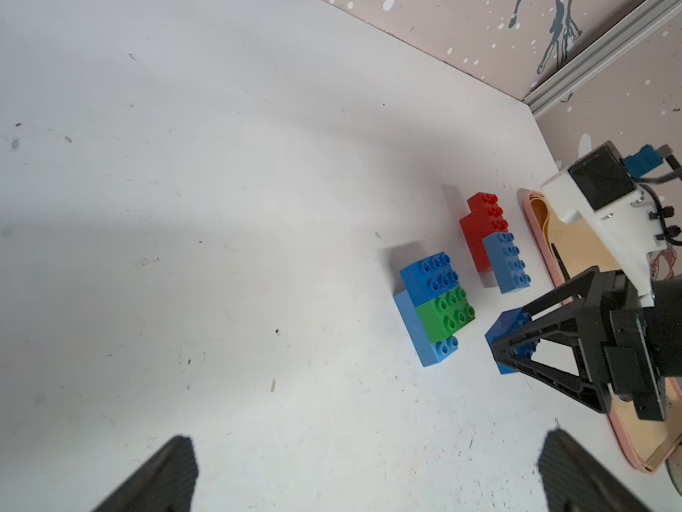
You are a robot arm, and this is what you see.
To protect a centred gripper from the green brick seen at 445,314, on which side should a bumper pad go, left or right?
right
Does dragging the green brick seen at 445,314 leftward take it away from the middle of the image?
no
